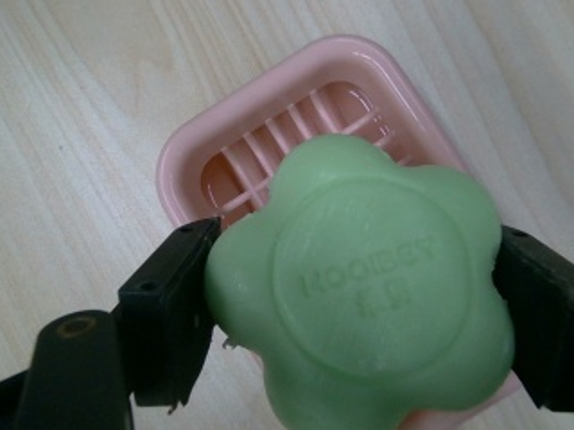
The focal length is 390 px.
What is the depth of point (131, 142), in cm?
15.5
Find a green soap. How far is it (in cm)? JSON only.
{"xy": [352, 291], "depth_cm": 6.9}
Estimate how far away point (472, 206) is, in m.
0.077
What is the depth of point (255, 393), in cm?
15.1
